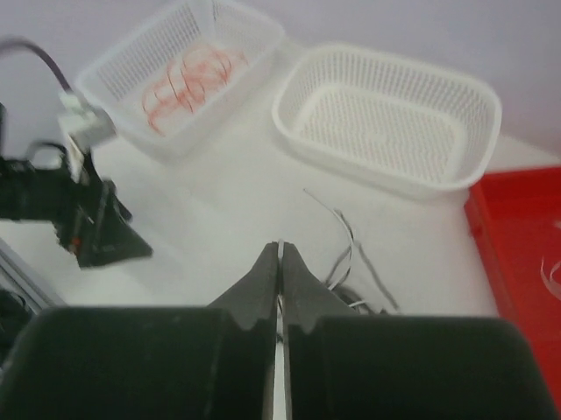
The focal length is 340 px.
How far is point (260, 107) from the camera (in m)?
0.704
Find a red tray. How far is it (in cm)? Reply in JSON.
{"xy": [513, 207], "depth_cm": 56.2}
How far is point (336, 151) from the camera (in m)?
0.540
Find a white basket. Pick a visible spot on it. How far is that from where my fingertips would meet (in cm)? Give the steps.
Where the fingertips would meet: pixel (278, 254), depth: about 14.9 cm
White basket: pixel (406, 126), depth: about 65.0 cm
Ahead = object depth - fingertip depth = 65.0 - 14.9 = 50.1 cm
Right of the fingertips: about 23.9 cm
Down from the fingertips: about -18.6 cm
Straight-line distance = sqrt(ahead^2 + right^2 + down^2) = sqrt(50.1^2 + 23.9^2 + (-18.6)^2) = 58.5 cm
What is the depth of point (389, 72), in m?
0.640
